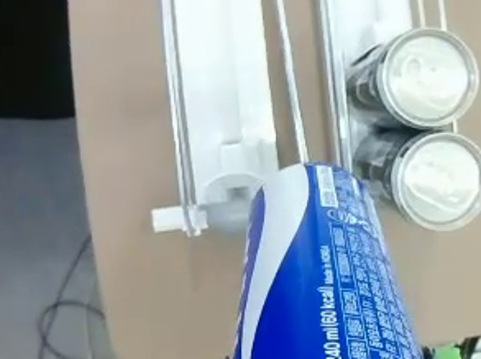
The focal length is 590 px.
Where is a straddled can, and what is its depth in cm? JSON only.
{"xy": [432, 176], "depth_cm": 32.2}
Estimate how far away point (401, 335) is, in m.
0.134
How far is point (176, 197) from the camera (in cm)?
45.1
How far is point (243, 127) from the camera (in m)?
0.442
